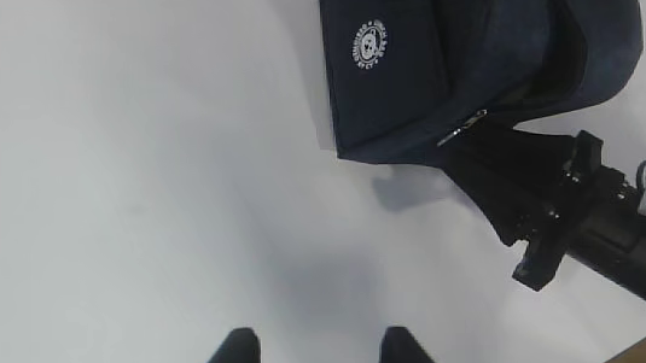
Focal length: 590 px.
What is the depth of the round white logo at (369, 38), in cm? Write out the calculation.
Real size ≈ 3.0 cm
Edges: (369, 21), (369, 69)
Size in pixels = 69 - 21 = 48 px
Depth = focal length × real size / size in pixels = 590 × 3.0 / 48 = 36.9 cm
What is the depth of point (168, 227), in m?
0.431
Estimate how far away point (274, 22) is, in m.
0.484
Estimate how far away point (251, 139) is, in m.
0.461
